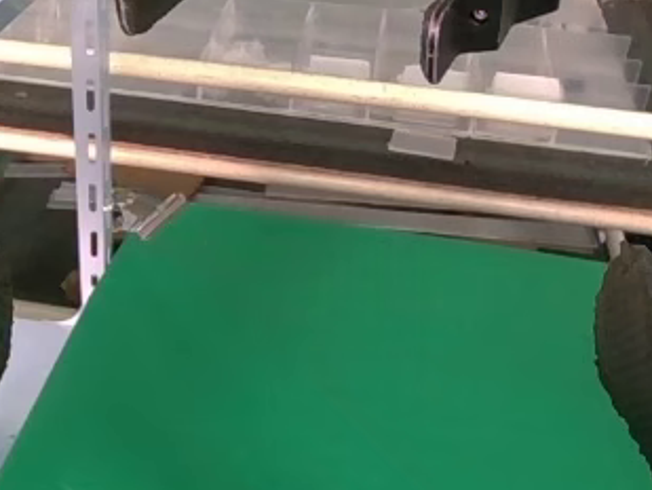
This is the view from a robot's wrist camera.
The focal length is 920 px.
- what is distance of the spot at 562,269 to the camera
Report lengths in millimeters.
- approx. 826 millimeters
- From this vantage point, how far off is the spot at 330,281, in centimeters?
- approx. 77.4 centimeters
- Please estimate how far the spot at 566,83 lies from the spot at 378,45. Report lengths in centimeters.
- approx. 23.5 centimeters
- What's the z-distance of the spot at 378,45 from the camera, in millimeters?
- approx. 1172 millimeters
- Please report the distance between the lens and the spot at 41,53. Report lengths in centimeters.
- approx. 104.9 centimeters
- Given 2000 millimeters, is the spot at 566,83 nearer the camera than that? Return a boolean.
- true
